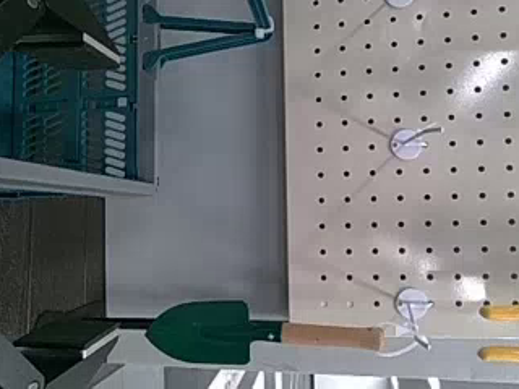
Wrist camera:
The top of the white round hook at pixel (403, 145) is 1.4 in above the work surface.
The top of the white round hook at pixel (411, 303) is 1.3 in above the work surface.
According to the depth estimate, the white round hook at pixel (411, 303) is 14.9 in from the camera.
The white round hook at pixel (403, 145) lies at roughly 15.1 in from the camera.
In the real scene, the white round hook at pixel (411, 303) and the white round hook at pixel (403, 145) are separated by 6.8 in, point to point.
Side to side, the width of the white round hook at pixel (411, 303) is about 1.3 in.
